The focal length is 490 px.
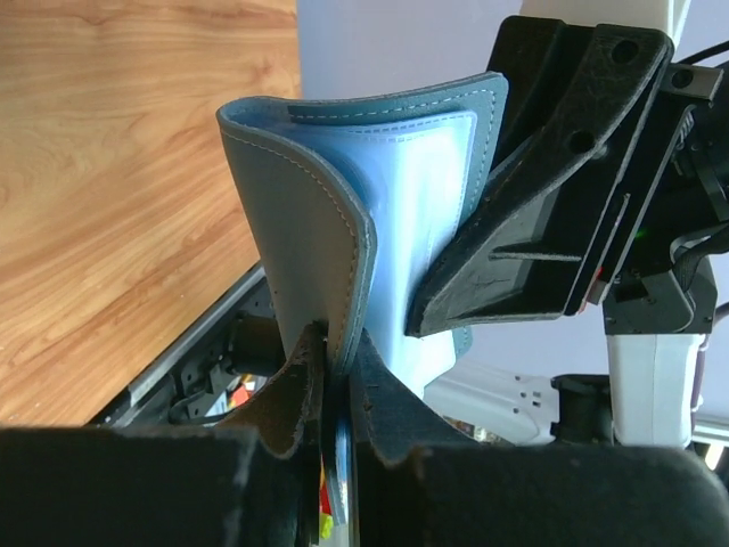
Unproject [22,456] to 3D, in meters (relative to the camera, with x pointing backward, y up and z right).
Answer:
(-0.032, -0.012, -0.023)

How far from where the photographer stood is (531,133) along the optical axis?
6.84 inches

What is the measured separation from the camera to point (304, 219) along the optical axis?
0.11m

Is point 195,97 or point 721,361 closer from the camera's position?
point 195,97

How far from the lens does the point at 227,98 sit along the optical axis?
46.8cm

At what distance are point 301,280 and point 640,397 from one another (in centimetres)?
35.4

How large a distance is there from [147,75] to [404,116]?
31.7 cm

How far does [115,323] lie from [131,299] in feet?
0.07

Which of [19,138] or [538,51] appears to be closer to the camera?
[538,51]

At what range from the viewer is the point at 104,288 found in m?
0.34

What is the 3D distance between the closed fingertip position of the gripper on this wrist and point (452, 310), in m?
0.04

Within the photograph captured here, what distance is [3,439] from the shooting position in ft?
0.11

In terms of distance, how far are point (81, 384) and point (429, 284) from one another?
0.29 metres

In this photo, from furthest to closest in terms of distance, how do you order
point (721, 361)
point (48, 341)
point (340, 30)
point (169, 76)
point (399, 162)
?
point (721, 361) → point (340, 30) → point (169, 76) → point (48, 341) → point (399, 162)

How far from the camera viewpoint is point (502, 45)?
18.2 cm

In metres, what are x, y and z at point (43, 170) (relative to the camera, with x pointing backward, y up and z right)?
(-0.279, 0.061, -0.188)

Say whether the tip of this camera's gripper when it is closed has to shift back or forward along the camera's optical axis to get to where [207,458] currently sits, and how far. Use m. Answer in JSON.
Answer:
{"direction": "back", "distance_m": 0.117}

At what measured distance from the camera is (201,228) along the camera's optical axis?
0.45 metres

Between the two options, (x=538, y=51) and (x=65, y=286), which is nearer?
(x=538, y=51)

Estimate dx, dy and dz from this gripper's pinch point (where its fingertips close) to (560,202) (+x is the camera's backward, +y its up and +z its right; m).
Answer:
(-0.031, 0.045, 0.079)

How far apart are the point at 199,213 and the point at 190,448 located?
0.44 metres

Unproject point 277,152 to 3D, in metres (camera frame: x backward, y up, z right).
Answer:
(-0.110, 0.027, -0.020)

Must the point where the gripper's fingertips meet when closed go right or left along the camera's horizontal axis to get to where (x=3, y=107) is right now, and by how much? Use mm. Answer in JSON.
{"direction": "left", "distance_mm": 183}

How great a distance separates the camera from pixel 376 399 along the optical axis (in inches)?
3.53

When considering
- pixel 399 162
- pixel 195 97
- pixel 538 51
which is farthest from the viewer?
pixel 195 97

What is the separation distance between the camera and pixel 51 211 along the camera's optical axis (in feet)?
0.94

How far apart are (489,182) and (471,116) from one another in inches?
1.51
